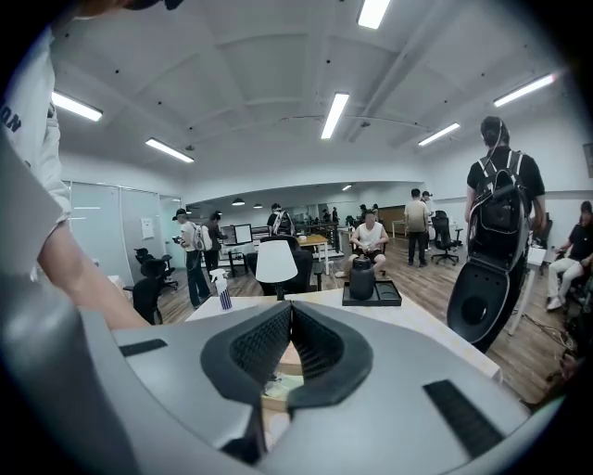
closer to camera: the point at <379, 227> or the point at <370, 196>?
the point at <379, 227>
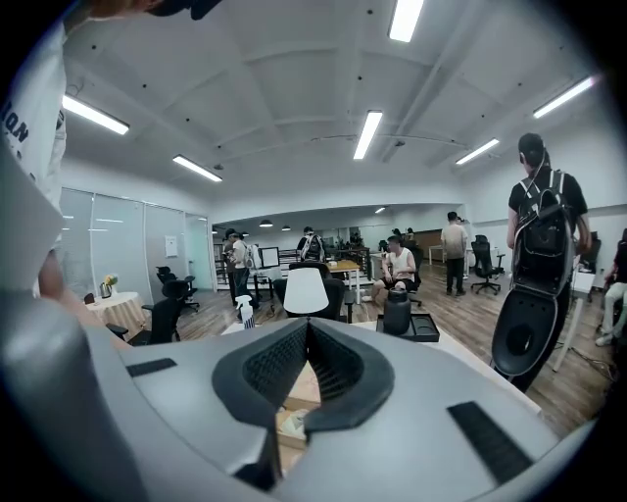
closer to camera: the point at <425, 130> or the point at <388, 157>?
the point at <425, 130>
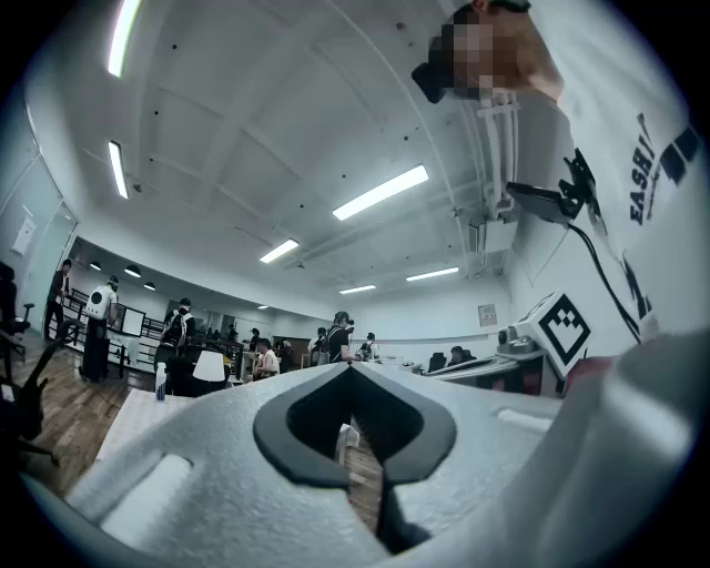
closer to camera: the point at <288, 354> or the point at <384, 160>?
the point at <384, 160>
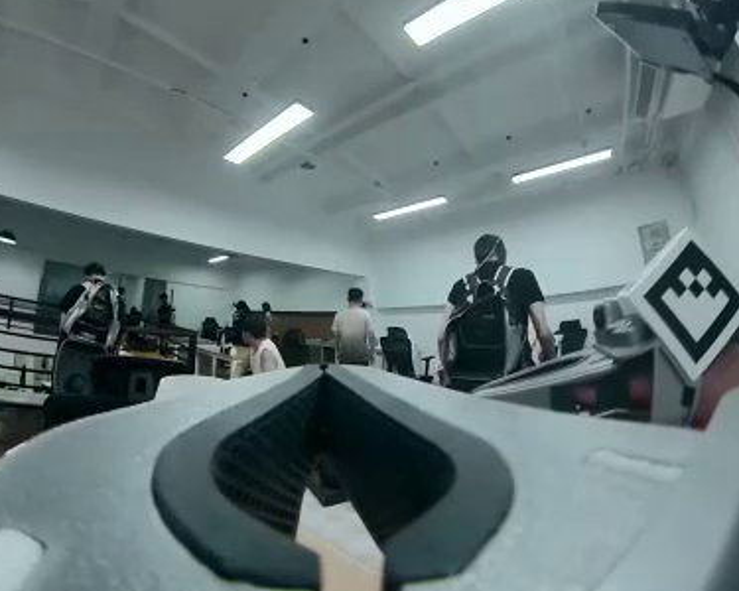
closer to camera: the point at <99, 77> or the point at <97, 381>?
the point at <97, 381>
